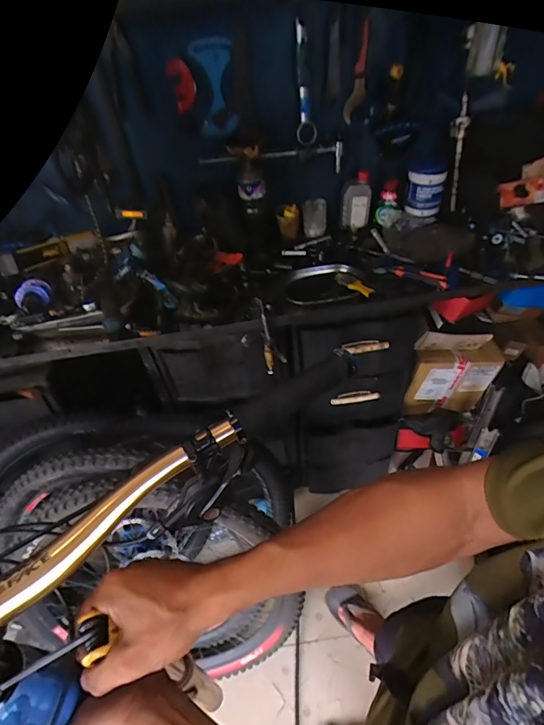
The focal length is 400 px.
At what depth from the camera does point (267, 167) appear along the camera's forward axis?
1.052 meters

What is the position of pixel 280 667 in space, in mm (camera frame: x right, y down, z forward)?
(26, 893, 1183)

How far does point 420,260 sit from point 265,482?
748mm

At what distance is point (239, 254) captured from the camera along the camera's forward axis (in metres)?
1.104

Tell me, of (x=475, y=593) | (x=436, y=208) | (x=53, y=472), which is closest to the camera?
(x=475, y=593)

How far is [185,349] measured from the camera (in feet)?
3.259

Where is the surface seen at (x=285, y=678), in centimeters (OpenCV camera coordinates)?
(3.9, 90.9, 116.2)

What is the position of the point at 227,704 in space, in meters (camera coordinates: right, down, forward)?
(-0.120, 0.912, 1.078)

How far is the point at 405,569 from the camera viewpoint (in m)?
0.343

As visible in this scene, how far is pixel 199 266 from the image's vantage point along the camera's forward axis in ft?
3.514

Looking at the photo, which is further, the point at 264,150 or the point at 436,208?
the point at 436,208

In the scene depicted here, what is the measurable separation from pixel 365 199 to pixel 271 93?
0.366 m

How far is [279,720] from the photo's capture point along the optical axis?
42.71 inches

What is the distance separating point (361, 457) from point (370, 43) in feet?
3.828

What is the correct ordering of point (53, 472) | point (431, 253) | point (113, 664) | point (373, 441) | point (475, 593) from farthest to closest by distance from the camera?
point (373, 441)
point (431, 253)
point (53, 472)
point (475, 593)
point (113, 664)

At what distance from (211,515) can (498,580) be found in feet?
0.806

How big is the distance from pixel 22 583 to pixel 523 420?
1.503 m

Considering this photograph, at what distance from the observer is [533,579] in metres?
0.305

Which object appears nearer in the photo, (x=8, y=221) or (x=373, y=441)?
(x=8, y=221)

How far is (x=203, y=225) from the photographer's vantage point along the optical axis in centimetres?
112.6

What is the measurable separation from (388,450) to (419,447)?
0.701 ft

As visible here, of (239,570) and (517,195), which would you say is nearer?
(239,570)

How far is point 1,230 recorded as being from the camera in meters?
1.074
